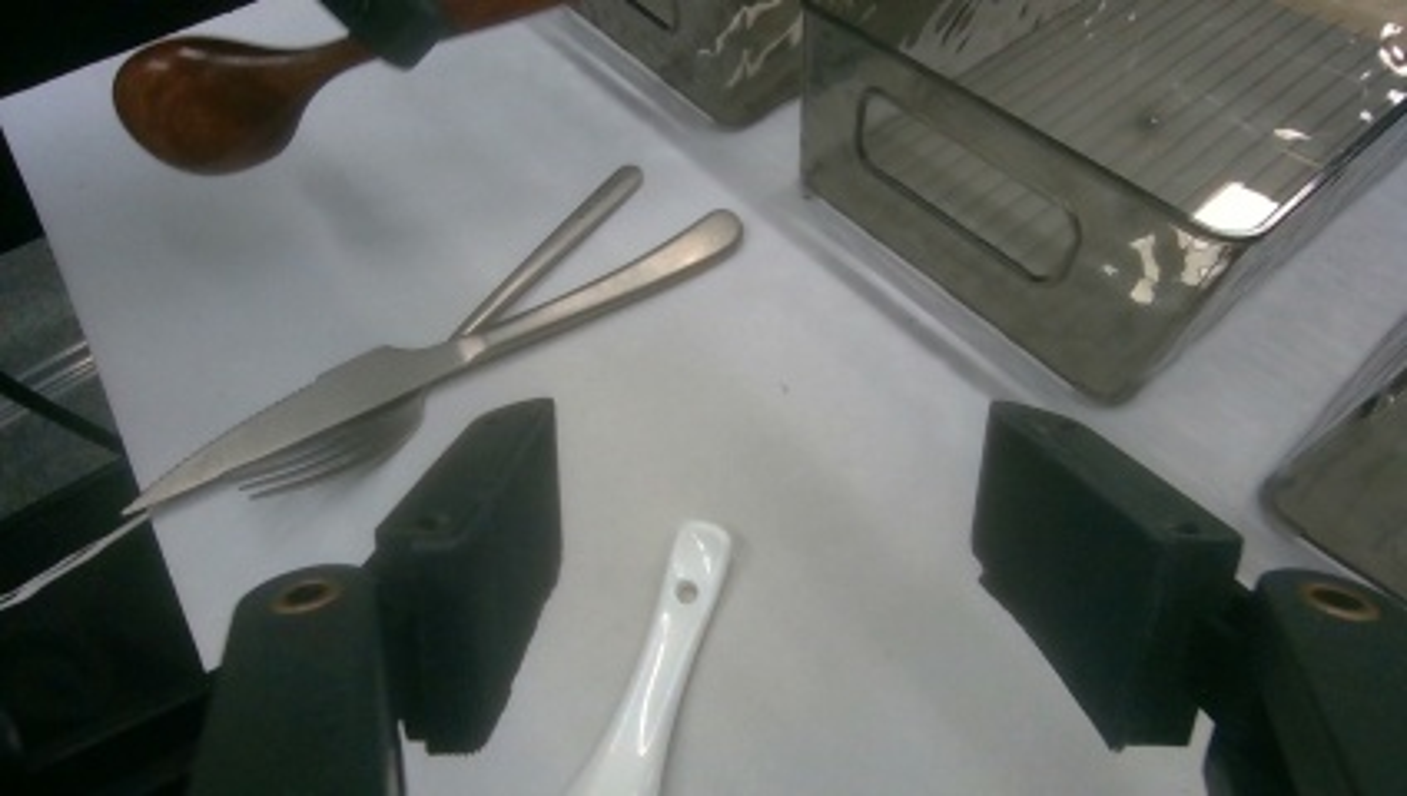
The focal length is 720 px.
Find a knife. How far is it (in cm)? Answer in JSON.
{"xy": [383, 373], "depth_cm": 25.5}
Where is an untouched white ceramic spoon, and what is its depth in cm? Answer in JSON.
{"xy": [671, 641], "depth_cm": 19.8}
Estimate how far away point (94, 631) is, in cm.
26.9
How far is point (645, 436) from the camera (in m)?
0.238
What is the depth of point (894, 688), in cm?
19.1
